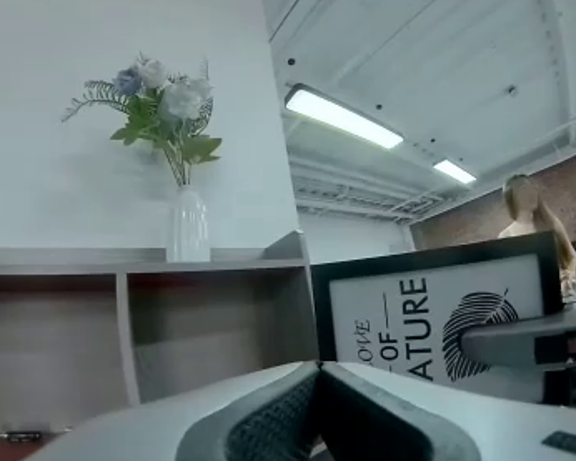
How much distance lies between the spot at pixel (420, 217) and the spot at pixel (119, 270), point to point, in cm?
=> Close to 629.8cm.
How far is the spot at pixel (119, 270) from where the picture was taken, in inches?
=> Roughly 10.5in from the viewpoint.
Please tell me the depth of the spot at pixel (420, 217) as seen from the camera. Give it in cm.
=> Somewhere near 556.5cm.
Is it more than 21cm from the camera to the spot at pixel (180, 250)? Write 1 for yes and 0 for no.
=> 1
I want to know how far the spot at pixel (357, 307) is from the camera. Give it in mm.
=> It's 195mm away.
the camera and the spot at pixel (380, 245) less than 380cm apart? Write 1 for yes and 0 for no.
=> 0
